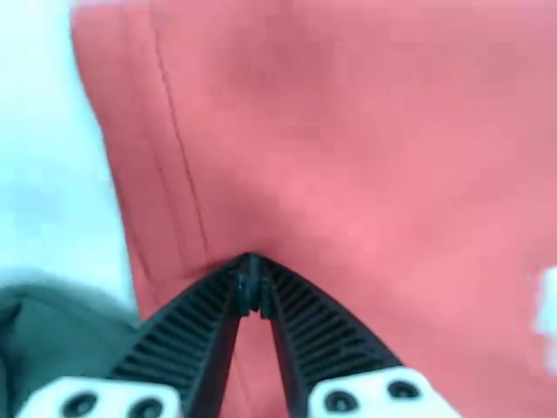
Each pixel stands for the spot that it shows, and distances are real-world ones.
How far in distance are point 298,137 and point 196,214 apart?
4.1cm

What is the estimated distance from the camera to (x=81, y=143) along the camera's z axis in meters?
0.121

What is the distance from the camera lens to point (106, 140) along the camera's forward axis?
0.387ft

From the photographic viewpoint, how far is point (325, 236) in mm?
130

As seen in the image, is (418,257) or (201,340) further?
(418,257)

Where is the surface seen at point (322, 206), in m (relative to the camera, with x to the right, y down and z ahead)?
(0.014, -0.001, 0.126)

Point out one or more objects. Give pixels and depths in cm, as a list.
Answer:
- red shirt (365, 131): 11.7 cm

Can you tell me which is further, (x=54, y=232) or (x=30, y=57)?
(x=54, y=232)

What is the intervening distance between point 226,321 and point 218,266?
0.034 meters

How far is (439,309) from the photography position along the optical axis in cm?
14.2

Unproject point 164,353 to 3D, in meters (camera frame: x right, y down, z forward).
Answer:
(-0.025, 0.031, 0.085)

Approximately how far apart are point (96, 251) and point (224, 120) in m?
0.066

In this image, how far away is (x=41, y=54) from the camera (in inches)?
4.35

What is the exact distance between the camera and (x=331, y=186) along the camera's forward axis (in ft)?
0.406

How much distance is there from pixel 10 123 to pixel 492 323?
175 millimetres

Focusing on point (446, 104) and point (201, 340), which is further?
point (446, 104)

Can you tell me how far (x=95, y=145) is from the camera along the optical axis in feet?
0.398

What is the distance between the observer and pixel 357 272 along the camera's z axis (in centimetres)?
13.5
